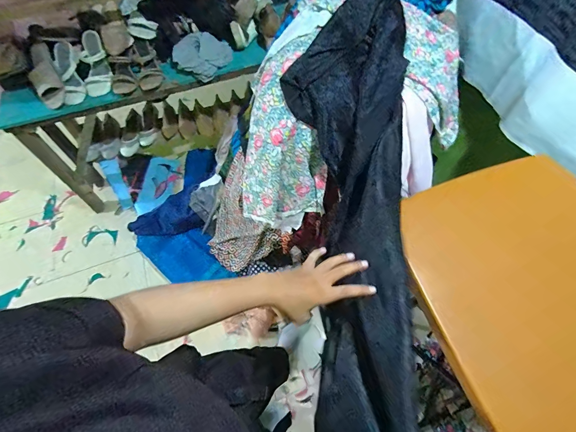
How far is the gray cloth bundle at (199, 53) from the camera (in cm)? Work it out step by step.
Edges: (178, 41), (225, 66)
Physical size ~ 19.9 cm
Apparent size = sqrt((225 - 178)**2 + (66 - 41)**2) = 53 px
Focal length ~ 300 px
Distance = focal length * physical size / apparent size = 300 * 19.9 / 53 = 112.6 cm
